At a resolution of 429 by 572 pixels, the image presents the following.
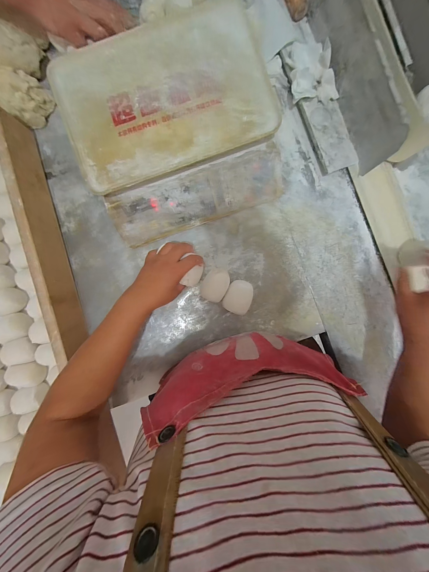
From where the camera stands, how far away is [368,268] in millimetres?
434

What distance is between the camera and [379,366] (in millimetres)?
427

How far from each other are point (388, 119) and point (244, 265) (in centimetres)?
34.3

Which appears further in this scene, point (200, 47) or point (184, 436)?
point (200, 47)

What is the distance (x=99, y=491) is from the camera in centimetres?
19.7

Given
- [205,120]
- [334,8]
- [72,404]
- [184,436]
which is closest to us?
[184,436]

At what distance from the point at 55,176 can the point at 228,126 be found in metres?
0.374

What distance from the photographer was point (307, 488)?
0.568 ft

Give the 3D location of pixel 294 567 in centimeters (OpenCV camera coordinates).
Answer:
(5.3, 18.7, 13.5)

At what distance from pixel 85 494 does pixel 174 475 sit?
89 mm

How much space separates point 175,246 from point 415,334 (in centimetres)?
41.9

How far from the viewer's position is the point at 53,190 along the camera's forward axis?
43.4cm

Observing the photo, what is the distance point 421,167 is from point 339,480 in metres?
0.599

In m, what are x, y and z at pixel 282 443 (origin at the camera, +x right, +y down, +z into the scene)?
(0.069, 0.159, 0.206)

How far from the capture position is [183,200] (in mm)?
380

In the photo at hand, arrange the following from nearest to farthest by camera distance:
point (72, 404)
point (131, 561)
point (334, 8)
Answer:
point (131, 561), point (72, 404), point (334, 8)

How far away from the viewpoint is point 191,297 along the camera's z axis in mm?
434

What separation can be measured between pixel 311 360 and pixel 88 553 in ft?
1.064

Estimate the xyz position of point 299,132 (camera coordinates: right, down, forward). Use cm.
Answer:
(18.0, -32.7, 43.3)

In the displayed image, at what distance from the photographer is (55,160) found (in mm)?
432

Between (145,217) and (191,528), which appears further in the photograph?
(145,217)

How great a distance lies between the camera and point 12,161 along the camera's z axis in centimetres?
35.8
